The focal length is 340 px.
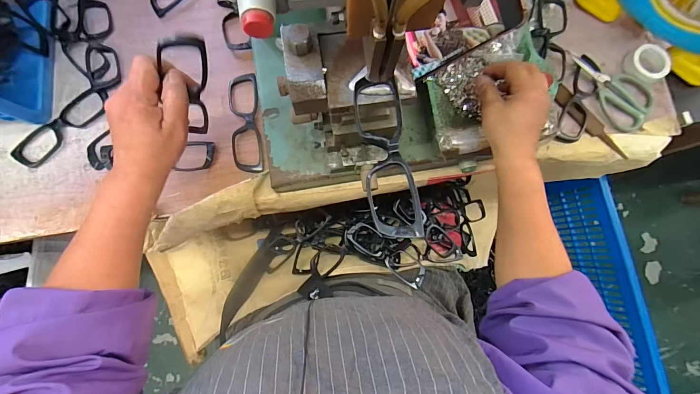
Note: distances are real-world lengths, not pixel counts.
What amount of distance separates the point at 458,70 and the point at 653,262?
4.531ft

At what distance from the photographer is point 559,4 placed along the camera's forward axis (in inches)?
19.77

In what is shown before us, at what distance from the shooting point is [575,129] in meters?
0.478

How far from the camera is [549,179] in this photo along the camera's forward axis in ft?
2.166

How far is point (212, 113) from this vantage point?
1.528 ft

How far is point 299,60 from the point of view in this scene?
0.282 metres

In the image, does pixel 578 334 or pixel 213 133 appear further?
pixel 213 133

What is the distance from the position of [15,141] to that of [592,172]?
2.877 feet

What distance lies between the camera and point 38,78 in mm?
454

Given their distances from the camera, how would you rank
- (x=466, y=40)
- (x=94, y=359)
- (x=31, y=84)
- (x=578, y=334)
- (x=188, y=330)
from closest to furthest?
(x=94, y=359) → (x=578, y=334) → (x=466, y=40) → (x=31, y=84) → (x=188, y=330)

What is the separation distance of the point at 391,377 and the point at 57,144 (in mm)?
515

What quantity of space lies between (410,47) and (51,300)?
16.56 inches

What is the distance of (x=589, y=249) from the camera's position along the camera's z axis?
91.8cm

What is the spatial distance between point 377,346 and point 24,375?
0.866 feet

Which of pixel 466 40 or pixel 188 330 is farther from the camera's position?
pixel 188 330

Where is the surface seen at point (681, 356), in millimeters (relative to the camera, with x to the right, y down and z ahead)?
(1202, 579, 1219)

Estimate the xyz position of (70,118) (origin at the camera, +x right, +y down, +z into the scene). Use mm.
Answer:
(-378, -106, 455)

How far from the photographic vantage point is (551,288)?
1.077ft

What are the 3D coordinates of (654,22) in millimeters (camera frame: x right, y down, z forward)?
(437, -251, 483)

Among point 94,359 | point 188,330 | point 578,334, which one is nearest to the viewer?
point 94,359

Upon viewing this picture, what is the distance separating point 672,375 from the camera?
48.79 inches

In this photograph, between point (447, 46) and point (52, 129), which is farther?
point (52, 129)

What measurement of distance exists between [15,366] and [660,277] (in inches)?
68.56
